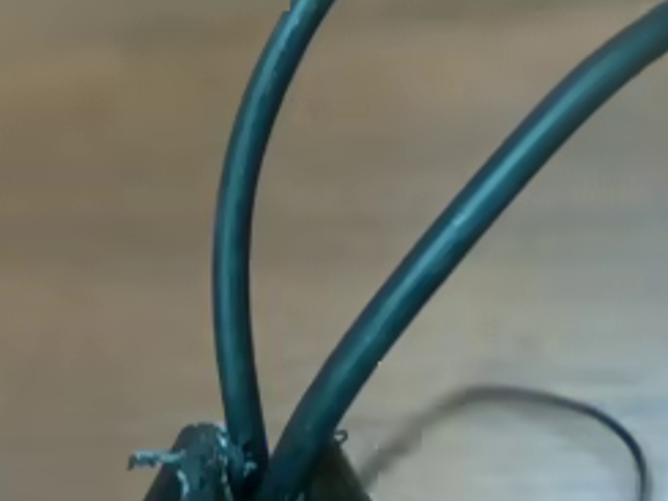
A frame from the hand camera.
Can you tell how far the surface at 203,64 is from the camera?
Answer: 26.8 inches
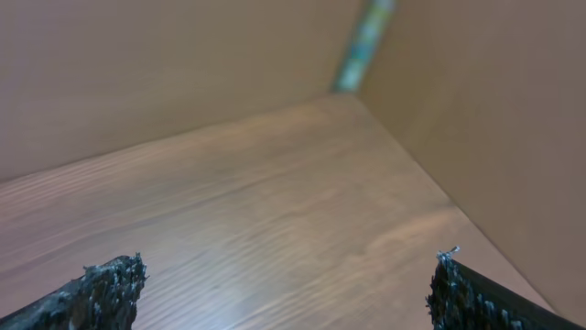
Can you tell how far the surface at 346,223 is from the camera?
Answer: 21.6 inches
